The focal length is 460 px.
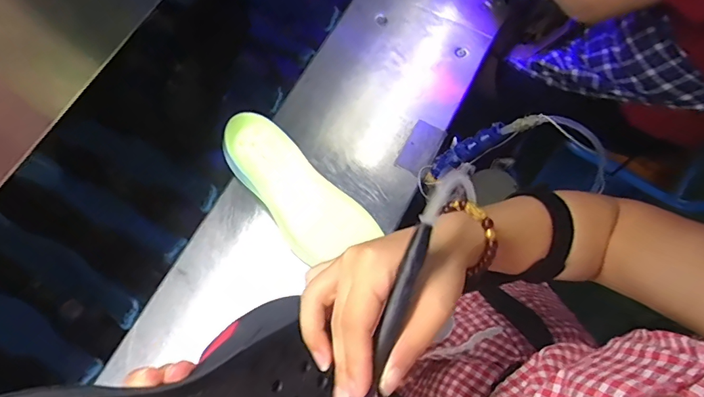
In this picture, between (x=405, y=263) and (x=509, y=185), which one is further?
(x=509, y=185)

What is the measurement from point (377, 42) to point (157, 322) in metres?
0.522

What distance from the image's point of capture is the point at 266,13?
2.750 ft

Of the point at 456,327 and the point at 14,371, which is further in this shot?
the point at 14,371

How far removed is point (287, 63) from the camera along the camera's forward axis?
0.809m

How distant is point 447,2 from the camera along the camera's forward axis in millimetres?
772

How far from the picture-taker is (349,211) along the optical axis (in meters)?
0.606

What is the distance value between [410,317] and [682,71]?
667 millimetres

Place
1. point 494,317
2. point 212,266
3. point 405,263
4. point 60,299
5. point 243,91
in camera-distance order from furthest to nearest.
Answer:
1. point 243,91
2. point 60,299
3. point 212,266
4. point 494,317
5. point 405,263

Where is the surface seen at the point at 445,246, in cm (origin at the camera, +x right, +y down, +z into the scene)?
(5.8, 3.0, 28.2)

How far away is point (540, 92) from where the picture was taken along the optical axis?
0.890m

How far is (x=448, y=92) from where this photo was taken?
2.306 ft

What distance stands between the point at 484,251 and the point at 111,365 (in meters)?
0.488

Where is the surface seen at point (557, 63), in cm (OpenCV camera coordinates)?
(37.2, -24.4, 82.3)

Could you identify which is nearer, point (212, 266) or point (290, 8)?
point (212, 266)

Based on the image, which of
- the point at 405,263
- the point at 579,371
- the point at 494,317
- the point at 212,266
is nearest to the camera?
the point at 405,263

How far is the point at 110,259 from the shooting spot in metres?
0.702

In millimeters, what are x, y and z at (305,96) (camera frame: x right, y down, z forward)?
(-70, -154, 690)

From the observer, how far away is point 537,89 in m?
0.892

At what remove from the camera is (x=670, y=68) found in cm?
68.3

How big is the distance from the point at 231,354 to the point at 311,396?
0.081 m

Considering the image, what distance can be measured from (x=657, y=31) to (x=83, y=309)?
0.980 m

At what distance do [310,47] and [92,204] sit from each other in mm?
441
